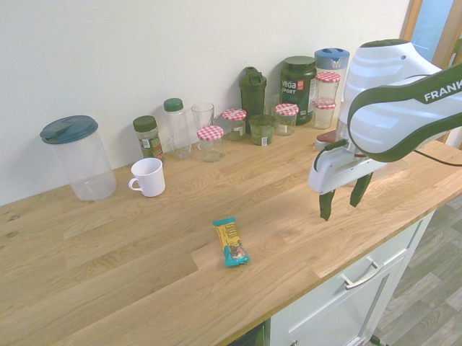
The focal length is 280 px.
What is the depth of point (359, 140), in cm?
37.9
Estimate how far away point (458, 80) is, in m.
0.284
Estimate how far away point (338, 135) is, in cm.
51.3
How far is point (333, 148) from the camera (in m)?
0.497
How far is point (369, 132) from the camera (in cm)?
36.1
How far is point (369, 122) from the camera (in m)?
0.356
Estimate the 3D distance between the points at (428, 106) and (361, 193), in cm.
33.1
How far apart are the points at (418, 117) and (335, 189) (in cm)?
25.3
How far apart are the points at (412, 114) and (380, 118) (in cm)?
3.3
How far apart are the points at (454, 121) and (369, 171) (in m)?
0.278
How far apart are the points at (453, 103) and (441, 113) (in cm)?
1.4
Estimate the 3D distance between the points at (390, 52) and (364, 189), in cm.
29.9
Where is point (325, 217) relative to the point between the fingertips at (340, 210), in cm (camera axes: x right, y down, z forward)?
-4.1, 1.1, -2.4
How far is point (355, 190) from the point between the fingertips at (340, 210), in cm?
5.5
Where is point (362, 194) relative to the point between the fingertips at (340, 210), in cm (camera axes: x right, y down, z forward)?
4.3, -3.6, -1.0
